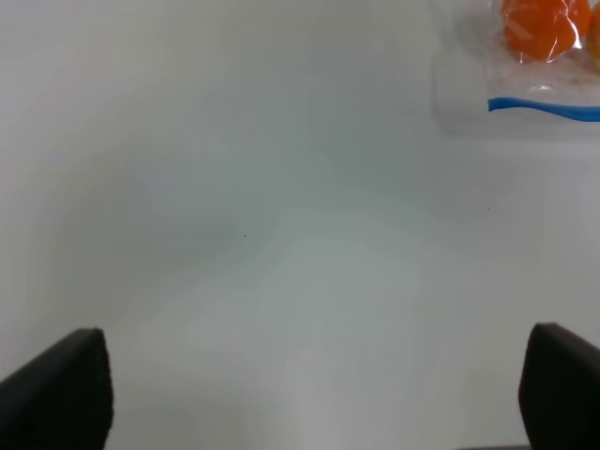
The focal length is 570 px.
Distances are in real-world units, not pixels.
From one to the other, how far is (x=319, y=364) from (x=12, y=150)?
31.3 centimetres

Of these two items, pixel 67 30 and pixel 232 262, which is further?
pixel 67 30

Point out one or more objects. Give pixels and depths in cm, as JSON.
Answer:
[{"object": "bag", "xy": [546, 75], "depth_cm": 53.1}, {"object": "orange toy fruit", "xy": [544, 27], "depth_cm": 50.9}, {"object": "blue zip strip", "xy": [544, 109], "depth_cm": 51.6}]

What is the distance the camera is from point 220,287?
0.429 m

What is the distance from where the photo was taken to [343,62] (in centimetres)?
54.6

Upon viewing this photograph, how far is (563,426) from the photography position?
0.364 ft

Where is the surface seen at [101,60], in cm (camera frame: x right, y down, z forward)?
(-18.9, -15.6, 53.3)

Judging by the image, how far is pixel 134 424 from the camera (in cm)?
37.2

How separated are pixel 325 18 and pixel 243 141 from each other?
0.174 m

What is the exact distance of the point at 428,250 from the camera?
1.487 ft

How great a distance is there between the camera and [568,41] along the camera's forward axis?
1.680ft

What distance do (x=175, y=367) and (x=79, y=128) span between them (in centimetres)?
23.3

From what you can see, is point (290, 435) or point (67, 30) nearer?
point (290, 435)

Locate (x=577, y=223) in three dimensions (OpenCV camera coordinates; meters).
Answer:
(0.224, -0.004, 0.472)

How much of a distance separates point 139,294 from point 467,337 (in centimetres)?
24.2

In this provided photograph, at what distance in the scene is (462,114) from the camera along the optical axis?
20.57 inches

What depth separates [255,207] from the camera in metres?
0.467

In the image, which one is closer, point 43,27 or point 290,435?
point 290,435
